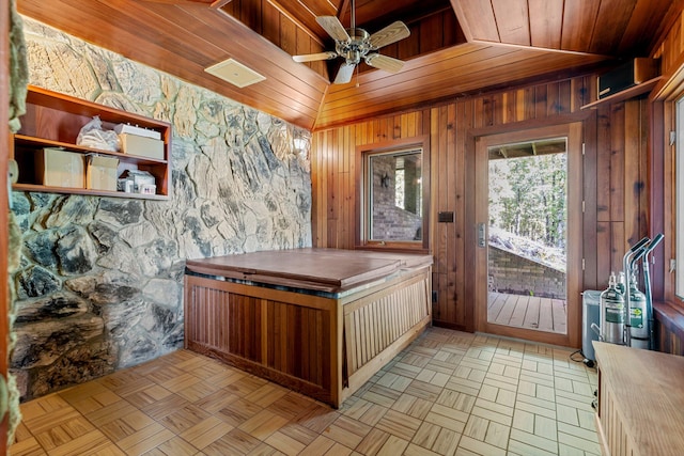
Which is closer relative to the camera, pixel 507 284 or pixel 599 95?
pixel 599 95

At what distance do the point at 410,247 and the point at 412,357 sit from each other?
1395 millimetres

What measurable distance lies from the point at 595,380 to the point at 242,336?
2705 millimetres

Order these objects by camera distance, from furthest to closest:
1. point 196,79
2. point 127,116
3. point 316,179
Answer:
point 316,179 → point 196,79 → point 127,116

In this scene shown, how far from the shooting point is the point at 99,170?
7.41 feet

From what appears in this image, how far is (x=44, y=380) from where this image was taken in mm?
2121

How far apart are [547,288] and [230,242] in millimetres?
3287

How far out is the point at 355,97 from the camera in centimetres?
367

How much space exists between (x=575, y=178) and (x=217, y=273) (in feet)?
10.8

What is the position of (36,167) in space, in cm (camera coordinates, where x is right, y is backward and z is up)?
(-205, -208, 41)

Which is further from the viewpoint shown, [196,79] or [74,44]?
[196,79]

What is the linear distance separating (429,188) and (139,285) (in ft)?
9.95

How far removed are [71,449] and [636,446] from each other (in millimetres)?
2535

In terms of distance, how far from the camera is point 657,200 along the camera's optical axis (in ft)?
7.63

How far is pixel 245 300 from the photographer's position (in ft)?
7.98

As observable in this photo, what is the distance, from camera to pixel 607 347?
5.56ft

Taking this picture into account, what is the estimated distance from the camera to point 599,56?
8.34ft

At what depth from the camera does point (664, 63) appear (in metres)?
2.13

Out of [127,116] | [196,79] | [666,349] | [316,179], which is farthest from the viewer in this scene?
[316,179]

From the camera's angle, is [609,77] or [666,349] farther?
[609,77]

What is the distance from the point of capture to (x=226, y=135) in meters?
3.30

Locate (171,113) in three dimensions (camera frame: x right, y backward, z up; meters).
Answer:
(-1.55, -2.82, 1.04)

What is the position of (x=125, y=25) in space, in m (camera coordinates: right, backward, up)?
(-1.55, -2.22, 1.46)
